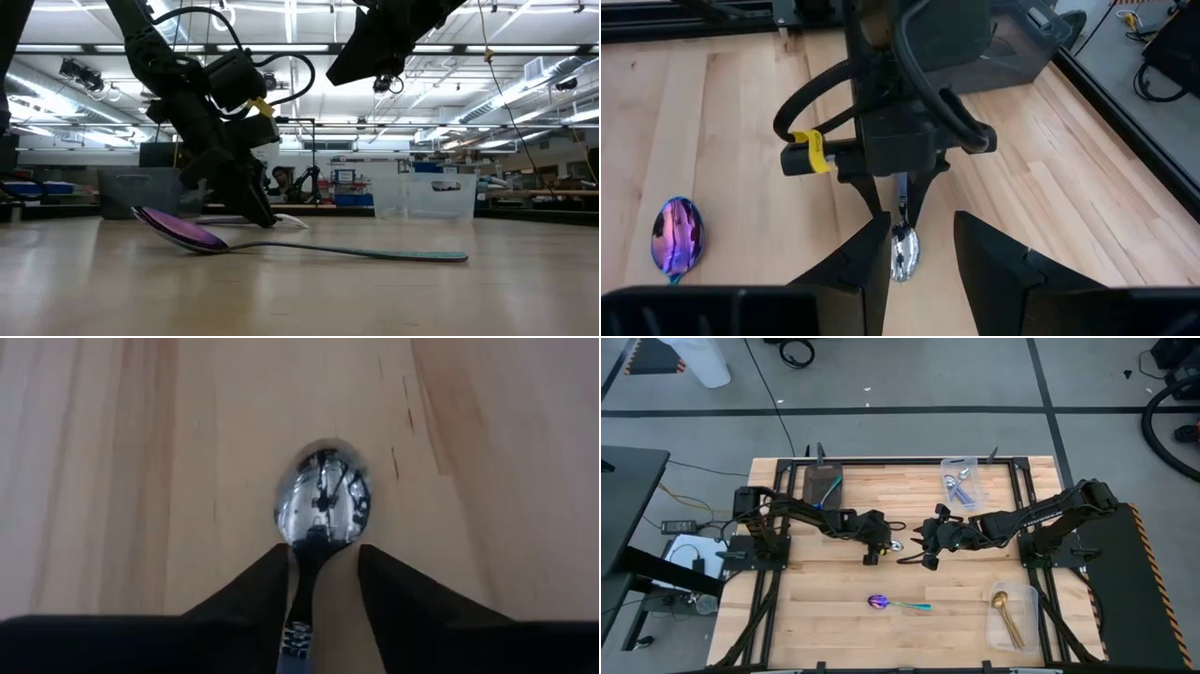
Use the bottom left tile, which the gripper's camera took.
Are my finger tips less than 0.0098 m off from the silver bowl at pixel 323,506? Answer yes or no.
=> no
